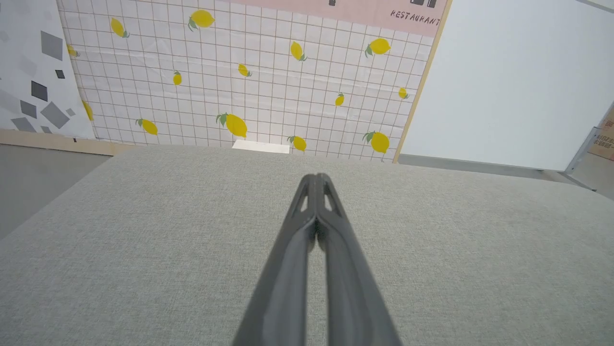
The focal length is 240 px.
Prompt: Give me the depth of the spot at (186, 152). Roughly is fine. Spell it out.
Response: four hundred twenty-seven millimetres

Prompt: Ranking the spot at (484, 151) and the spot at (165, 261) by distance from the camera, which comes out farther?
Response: the spot at (484, 151)

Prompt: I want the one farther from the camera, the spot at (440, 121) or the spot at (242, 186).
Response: the spot at (440, 121)

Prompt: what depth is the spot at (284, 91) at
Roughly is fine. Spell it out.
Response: eight hundred seventy-one millimetres

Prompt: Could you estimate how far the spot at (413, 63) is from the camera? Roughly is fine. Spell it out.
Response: eight hundred thirty-three millimetres

